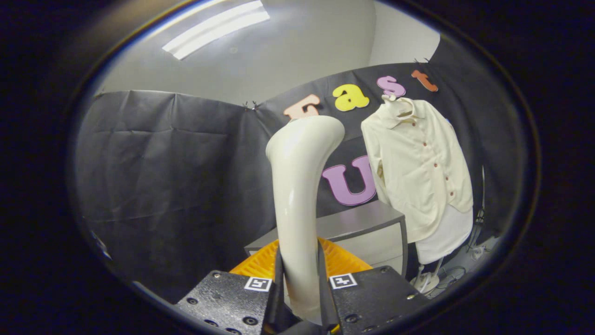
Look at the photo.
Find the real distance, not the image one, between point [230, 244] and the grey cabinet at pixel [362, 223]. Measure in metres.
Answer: Close to 0.507 m.
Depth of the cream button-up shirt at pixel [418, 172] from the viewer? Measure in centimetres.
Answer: I'd estimate 43.2 cm.
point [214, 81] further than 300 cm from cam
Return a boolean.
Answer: false
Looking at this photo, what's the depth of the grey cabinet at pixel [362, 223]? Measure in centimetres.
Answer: Depth: 38.6 cm.
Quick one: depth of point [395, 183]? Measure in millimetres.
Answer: It's about 459 mm away.
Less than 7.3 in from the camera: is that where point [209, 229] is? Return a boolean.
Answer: false
